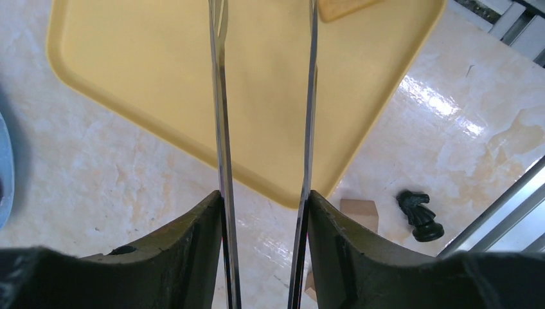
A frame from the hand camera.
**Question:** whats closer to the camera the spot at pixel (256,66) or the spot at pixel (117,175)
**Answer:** The spot at pixel (256,66)

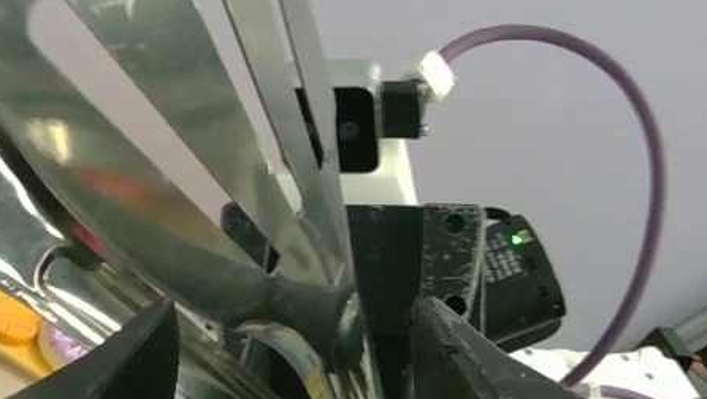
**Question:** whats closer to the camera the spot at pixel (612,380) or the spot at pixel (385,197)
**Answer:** The spot at pixel (385,197)

